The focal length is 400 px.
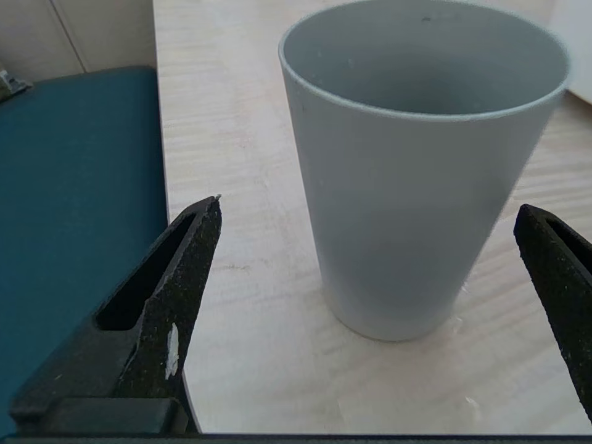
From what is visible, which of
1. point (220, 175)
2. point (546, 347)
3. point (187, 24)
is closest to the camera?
point (546, 347)

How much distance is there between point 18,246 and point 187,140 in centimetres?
46.7

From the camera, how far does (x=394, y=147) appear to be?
3.73 inches

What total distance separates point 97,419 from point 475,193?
9.8 cm

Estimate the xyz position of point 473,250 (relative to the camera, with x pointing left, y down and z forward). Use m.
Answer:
(-0.062, 0.010, 0.136)

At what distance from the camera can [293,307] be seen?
0.628 feet

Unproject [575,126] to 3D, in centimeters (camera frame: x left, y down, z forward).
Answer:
(-20.3, -7.0, 27.5)

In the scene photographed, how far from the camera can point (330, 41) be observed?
13.5cm

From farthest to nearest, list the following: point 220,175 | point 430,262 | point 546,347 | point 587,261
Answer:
point 220,175 → point 546,347 → point 430,262 → point 587,261

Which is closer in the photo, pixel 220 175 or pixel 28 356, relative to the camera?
pixel 220 175

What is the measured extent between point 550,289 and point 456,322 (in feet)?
0.27

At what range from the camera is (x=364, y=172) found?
10.5 cm

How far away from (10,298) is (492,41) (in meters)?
0.63

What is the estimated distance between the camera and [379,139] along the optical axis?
3.73 inches

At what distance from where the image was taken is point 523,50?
0.401 ft

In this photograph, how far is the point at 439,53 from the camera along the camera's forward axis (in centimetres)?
14.3

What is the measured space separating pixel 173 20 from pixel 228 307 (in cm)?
43.1

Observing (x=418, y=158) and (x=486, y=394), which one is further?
(x=486, y=394)

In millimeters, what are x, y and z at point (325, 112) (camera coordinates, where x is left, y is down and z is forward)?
(-7, -27, 100)

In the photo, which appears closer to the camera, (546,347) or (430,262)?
(430,262)

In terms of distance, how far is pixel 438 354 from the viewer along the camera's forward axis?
0.17 m

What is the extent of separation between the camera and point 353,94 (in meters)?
0.15

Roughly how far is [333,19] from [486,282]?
13.8 cm
